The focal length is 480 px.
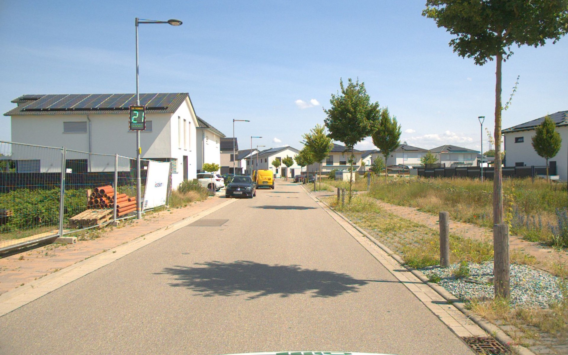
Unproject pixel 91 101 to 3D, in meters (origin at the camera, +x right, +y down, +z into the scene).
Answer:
(-14.37, -5.04, 34.78)

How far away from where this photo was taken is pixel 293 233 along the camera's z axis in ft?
41.9

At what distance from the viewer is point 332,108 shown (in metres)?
22.2

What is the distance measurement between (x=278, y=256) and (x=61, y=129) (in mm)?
29022

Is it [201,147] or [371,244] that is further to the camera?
[201,147]

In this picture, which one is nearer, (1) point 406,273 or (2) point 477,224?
(1) point 406,273

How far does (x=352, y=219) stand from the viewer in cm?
1627

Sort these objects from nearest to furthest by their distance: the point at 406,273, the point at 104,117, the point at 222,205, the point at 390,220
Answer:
1. the point at 406,273
2. the point at 390,220
3. the point at 222,205
4. the point at 104,117

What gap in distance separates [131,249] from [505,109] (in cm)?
744

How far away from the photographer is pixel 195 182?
34.7 metres

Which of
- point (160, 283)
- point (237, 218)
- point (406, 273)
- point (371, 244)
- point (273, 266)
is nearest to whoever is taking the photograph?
point (160, 283)

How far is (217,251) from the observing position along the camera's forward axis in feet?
31.6

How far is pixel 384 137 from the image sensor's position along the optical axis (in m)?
35.6

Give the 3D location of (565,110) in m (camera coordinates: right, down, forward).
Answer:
(33.54, -7.43, 57.94)

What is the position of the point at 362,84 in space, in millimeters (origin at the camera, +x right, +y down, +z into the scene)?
(3501, -4085, 22626)

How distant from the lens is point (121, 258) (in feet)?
29.0

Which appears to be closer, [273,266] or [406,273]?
[406,273]

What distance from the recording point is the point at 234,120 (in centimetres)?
4511

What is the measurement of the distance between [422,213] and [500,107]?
11.0 m

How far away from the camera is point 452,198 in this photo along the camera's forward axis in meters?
17.8

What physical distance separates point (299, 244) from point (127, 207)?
6.82 m

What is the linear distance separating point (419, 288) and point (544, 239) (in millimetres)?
4901

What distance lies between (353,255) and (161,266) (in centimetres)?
358
